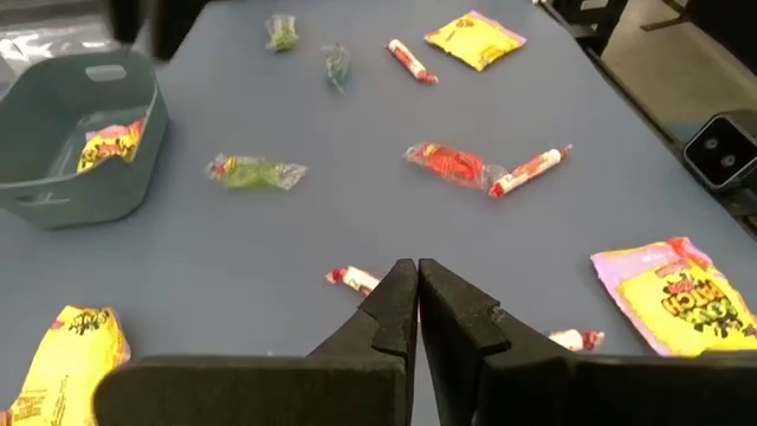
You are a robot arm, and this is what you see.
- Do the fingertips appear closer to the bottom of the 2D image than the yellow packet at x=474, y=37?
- Yes.
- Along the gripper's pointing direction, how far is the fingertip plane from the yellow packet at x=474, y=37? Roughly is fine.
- Moving straight along its axis, the tool tip reaches the level of the yellow packet at x=474, y=37 after 37 cm.
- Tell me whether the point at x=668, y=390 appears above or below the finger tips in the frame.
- The point at x=668, y=390 appears below the finger tips in the frame.
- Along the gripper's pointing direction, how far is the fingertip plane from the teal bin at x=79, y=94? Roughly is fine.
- Moving straight along its axis, the tool tip reaches the level of the teal bin at x=79, y=94 after 26 cm.
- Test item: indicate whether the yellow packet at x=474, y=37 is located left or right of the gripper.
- Aligning the TCP with the yellow packet at x=474, y=37 requires a shift to the right.
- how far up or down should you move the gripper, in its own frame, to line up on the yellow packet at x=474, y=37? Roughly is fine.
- For the arm to point straight at the yellow packet at x=474, y=37, its up/down shift in the end effector's frame is 10 cm up.
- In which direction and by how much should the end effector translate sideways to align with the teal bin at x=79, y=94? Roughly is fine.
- The left/right gap between the gripper fingers and the teal bin at x=79, y=94 measures 28 cm to the left.
